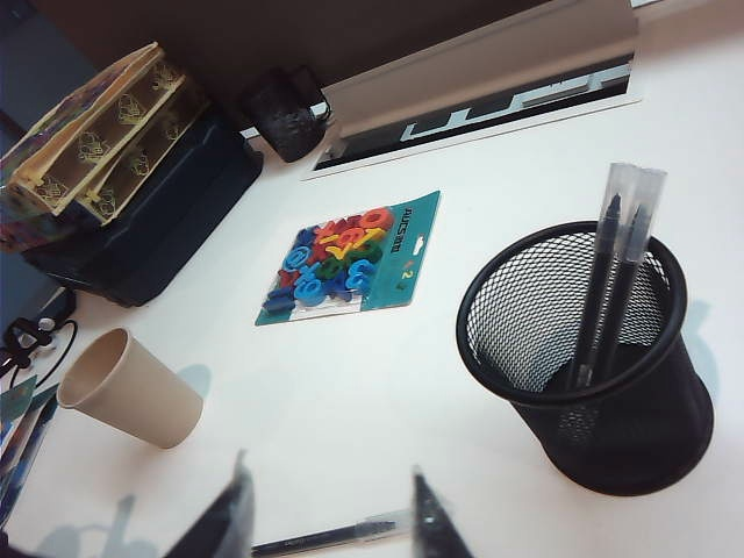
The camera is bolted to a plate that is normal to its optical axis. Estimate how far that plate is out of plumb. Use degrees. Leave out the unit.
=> 36
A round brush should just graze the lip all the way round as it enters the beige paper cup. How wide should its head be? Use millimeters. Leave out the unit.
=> 70
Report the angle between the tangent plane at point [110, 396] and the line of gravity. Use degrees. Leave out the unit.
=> 8
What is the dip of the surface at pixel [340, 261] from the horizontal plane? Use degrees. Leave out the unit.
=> 1
